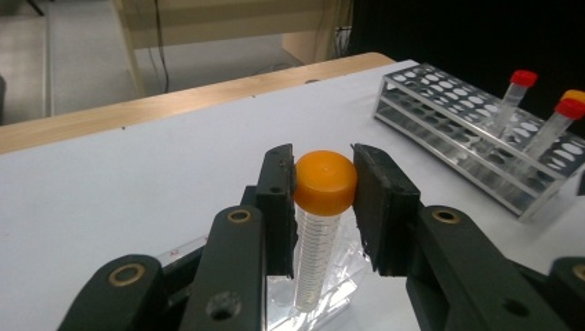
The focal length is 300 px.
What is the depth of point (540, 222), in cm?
34.2
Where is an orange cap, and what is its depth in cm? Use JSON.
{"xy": [326, 170], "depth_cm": 9.7}
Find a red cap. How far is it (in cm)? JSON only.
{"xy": [524, 77], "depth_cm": 31.6}
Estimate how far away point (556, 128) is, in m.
0.296
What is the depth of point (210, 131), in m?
0.415
